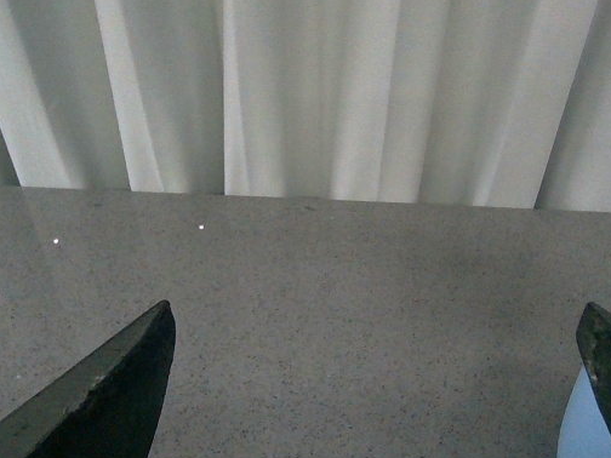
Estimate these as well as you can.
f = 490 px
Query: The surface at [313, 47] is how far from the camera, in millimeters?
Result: 580 millimeters
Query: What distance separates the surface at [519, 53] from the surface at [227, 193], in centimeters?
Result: 41.3 centimeters
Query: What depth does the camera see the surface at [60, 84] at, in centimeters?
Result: 62.1 centimeters
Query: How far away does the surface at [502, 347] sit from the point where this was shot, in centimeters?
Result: 44.9 centimeters
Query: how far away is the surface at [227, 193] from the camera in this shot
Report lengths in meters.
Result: 0.687 meters
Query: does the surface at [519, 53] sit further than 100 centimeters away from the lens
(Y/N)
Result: N
